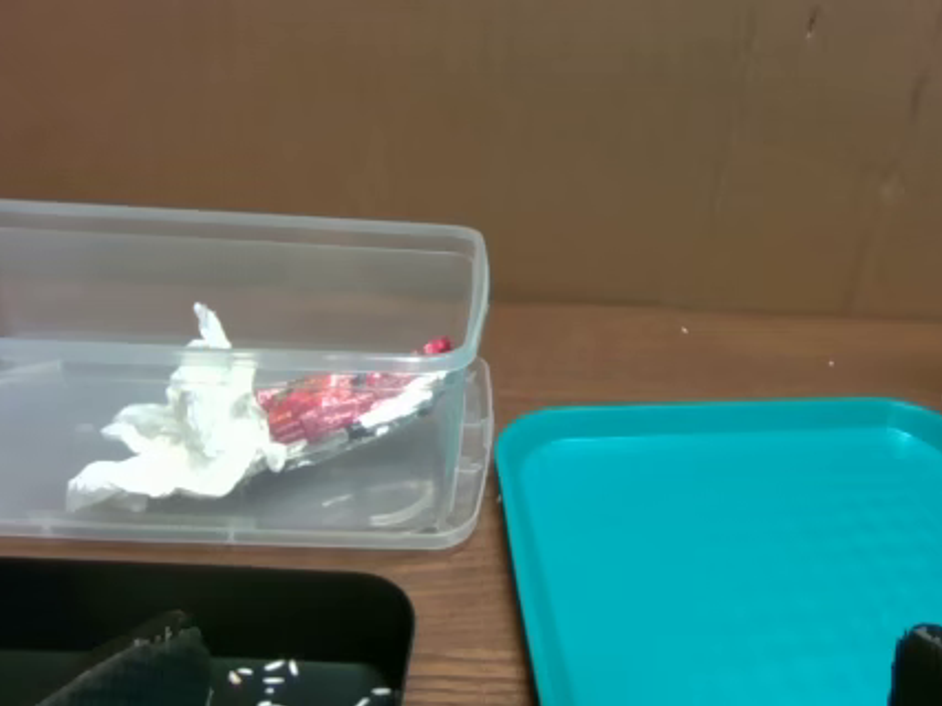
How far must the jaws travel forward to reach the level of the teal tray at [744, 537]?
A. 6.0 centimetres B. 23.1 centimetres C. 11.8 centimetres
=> B
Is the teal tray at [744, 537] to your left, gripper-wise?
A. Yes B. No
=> B
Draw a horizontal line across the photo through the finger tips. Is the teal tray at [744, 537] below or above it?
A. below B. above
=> B
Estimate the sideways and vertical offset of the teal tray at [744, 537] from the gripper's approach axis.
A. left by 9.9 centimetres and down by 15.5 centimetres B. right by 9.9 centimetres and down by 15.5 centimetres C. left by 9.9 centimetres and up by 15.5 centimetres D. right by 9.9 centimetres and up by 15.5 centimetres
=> B
